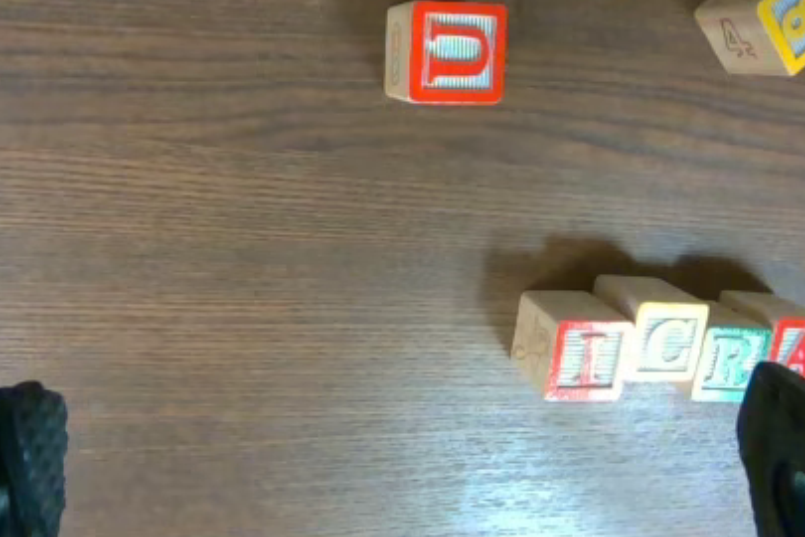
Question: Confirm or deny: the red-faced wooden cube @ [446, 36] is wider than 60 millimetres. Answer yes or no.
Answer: no

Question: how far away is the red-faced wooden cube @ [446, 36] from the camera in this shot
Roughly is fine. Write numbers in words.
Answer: one hundred ninety-two millimetres

